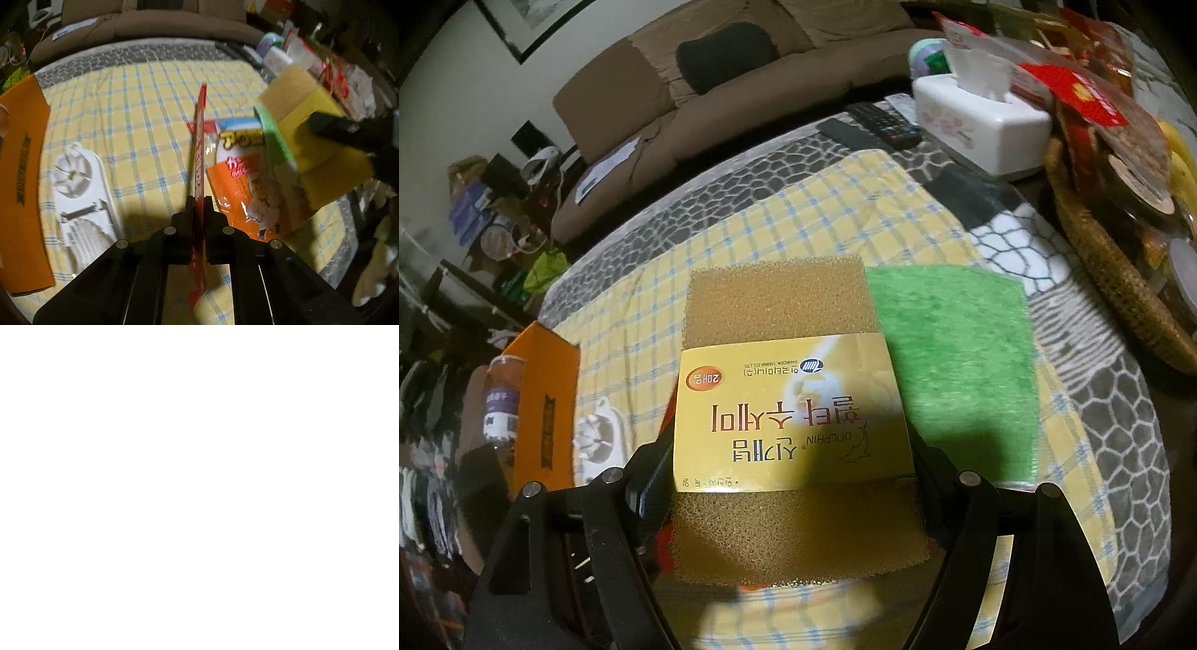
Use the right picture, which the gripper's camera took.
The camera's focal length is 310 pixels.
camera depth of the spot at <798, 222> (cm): 34.4
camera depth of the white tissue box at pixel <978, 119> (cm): 22.2
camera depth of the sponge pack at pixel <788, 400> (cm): 9.6
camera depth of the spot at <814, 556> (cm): 7.1
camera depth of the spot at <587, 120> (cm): 101.1
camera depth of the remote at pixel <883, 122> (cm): 37.6
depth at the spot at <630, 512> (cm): 6.5
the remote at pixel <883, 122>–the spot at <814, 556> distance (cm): 50.9
